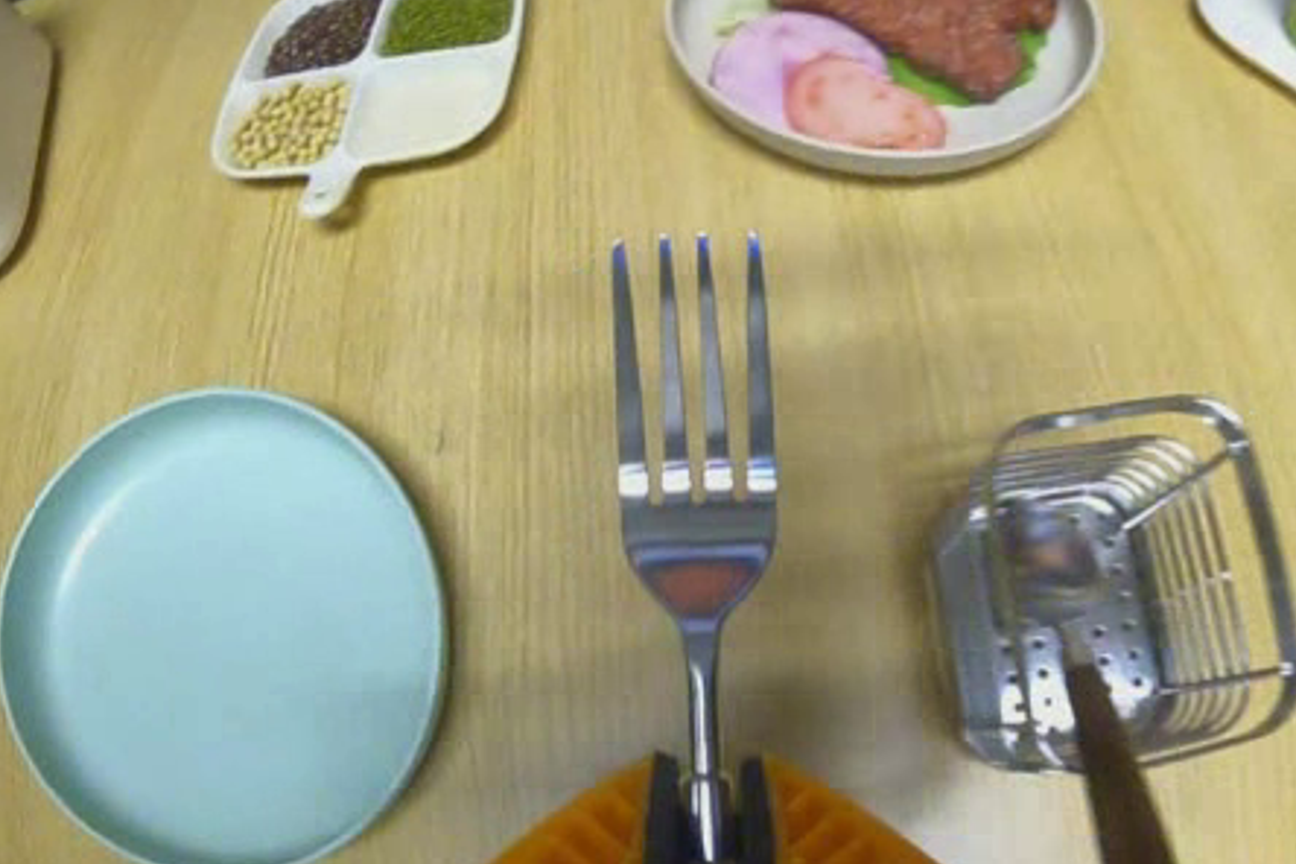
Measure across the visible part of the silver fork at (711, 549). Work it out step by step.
True size: about 2.3 cm
Edges: (624, 552), (770, 547)
Size in the image = sqrt((770 - 624)^2 + (552 - 547)^2) = 146 px
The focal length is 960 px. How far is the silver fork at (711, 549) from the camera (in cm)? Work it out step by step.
Depth = focal length * true size / size in the image = 960 * 2.3 / 146 = 15.1 cm
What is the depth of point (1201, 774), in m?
0.280
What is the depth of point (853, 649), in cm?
31.8
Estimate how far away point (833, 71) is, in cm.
41.6
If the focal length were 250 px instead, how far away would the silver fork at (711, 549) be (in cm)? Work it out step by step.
Depth = focal length * true size / size in the image = 250 * 2.3 / 146 = 3.9 cm
